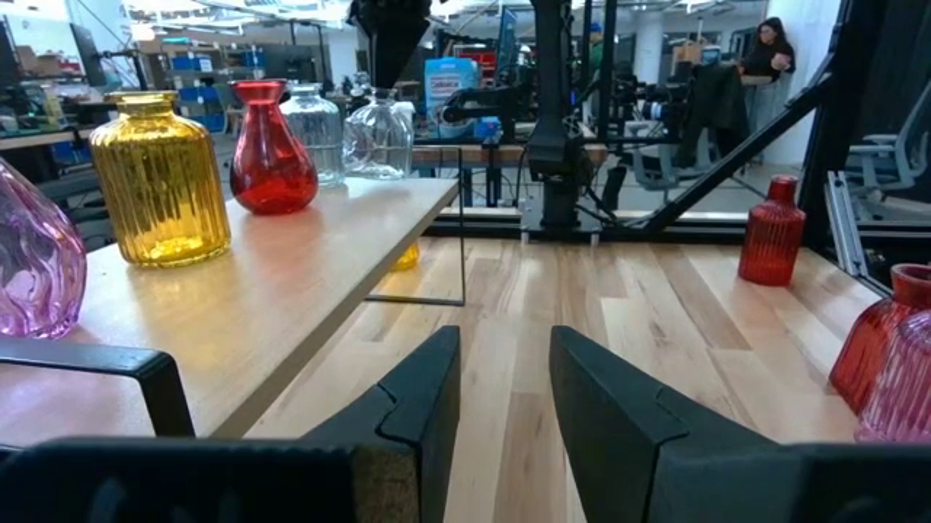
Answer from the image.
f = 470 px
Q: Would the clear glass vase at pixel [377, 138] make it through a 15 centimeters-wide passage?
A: Yes.
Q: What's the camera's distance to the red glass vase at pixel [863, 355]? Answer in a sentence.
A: I'd estimate 35.2 centimeters.
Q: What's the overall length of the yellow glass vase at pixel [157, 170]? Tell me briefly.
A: Looks like 9.5 centimeters.
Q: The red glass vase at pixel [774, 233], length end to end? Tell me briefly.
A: 13.0 centimeters.
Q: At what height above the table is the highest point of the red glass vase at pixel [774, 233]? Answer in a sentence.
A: Its top is 11.6 centimeters up.
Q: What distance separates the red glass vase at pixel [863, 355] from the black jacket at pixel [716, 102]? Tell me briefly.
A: Best guess: 274.1 centimeters.
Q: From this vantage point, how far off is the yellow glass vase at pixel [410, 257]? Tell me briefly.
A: 67.5 centimeters or so.
